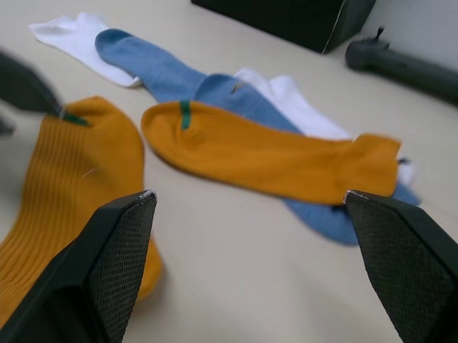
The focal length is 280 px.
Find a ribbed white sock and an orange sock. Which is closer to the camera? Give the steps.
Ribbed white sock: pixel (280, 91), depth ≈ 31.6 cm
Orange sock: pixel (209, 142), depth ≈ 24.0 cm
Compare the depths: 24.0 < 31.6
Closer: orange sock
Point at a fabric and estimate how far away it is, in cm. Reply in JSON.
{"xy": [167, 78], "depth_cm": 30.1}
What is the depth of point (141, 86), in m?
0.303
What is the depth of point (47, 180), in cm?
18.8
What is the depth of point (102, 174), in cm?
20.3
